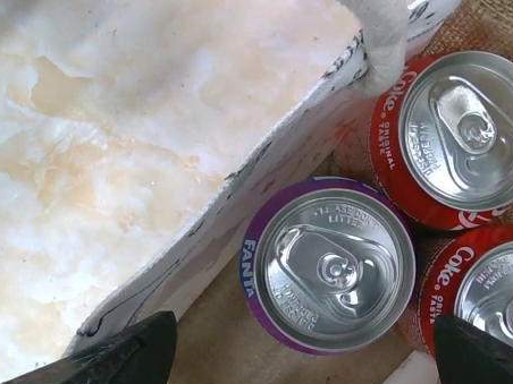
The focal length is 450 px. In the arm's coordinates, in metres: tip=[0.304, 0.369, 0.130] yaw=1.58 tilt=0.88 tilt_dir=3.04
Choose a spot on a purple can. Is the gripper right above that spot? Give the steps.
Purple can: at (328, 259)
Spot straight below the gripper: (305, 317)
Offset right in the picture ≈ 0.007 m
Offset up in the picture ≈ 0.020 m
Picture right, in the arm's axes = (cos(yaw), sin(yaw)) = (cos(1.58), sin(1.58)) = (-0.009, 1.000)
Picture up, in the arm's axes = (-sin(yaw), cos(yaw)) = (-1.000, -0.009)
Move = offset right * picture right + offset up * picture up = 0.007 * (-0.009, 1.000) + 0.020 * (-1.000, -0.009) = (-0.020, 0.007) m
Target = tip + move = (0.304, 0.369) + (-0.020, 0.007) = (0.284, 0.376) m
Length of the move = sqrt((-0.020)^2 + 0.007^2) = 0.021 m
Lined up (within 0.02 m)? 0.021 >= 0.02, so no
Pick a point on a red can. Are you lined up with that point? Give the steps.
Red can: at (459, 139)
Spot straight below the gripper: (305, 317)
Offset right in the picture ≈ 0.050 m
Offset up in the picture ≈ 0.060 m
Picture right, in the arm's axes = (cos(yaw), sin(yaw)) = (cos(1.58), sin(1.58)) = (-0.009, 1.000)
Picture up, in the arm's axes = (-sin(yaw), cos(yaw)) = (-1.000, -0.009)
Move = offset right * picture right + offset up * picture up = 0.050 * (-0.009, 1.000) + 0.060 * (-1.000, -0.009) = (-0.060, 0.049) m
Target = tip + move = (0.304, 0.369) + (-0.060, 0.049) = (0.244, 0.418) m
Length of the move = sqrt((-0.060)^2 + 0.049^2) = 0.077 m
Lined up (within 0.02 m)? 0.077 >= 0.02, so no
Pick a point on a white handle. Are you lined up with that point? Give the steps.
White handle: at (378, 5)
Spot straight below the gripper: (305, 317)
Offset right in the picture ≈ 0.009 m
Offset up in the picture ≈ 0.074 m
Picture right, in the arm's axes = (cos(yaw), sin(yaw)) = (cos(1.58), sin(1.58)) = (-0.009, 1.000)
Picture up, in the arm's axes = (-sin(yaw), cos(yaw)) = (-1.000, -0.009)
Move = offset right * picture right + offset up * picture up = 0.009 * (-0.009, 1.000) + 0.074 * (-1.000, -0.009) = (-0.074, 0.008) m
Target = tip + move = (0.304, 0.369) + (-0.074, 0.008) = (0.230, 0.377) m
Length of the move = sqrt((-0.074)^2 + 0.008^2) = 0.074 m
Lined up (within 0.02 m)? 0.074 >= 0.02, so no
